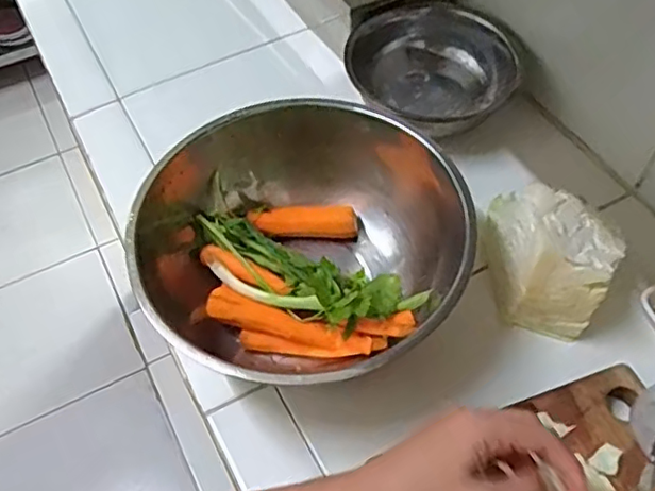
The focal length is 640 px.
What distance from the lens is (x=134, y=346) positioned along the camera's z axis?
1.572m

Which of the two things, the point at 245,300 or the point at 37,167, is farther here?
the point at 37,167

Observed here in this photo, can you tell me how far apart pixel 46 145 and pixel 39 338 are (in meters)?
0.689

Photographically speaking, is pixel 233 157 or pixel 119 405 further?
pixel 119 405

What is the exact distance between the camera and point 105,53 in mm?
1017

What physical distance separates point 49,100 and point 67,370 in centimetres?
94.7

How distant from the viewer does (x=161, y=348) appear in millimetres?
1558

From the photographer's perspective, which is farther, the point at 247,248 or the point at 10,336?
the point at 10,336

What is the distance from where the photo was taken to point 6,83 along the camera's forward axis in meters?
2.124

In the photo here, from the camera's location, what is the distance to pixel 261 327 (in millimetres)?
527

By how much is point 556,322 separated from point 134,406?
4.112 feet

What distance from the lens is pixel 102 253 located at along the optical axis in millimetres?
1657

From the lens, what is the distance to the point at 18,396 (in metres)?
1.531

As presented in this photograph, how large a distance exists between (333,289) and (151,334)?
1.163m

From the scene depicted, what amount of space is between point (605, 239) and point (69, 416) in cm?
137.0

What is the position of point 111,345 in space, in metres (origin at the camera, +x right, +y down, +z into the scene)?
(-0.539, 0.250, 1.576)

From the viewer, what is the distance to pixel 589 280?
0.494 m

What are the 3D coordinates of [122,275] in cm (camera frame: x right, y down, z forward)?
(-52.6, 7.8, 162.7)

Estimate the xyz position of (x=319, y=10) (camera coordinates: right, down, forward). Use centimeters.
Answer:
(-1.4, -39.7, 107.2)

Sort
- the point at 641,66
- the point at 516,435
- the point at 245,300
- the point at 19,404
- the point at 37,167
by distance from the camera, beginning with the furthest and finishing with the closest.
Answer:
the point at 37,167 → the point at 19,404 → the point at 641,66 → the point at 245,300 → the point at 516,435

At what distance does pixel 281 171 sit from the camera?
1.941 ft

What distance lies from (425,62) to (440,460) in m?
0.494

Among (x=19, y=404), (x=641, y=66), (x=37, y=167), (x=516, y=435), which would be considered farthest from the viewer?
(x=37, y=167)
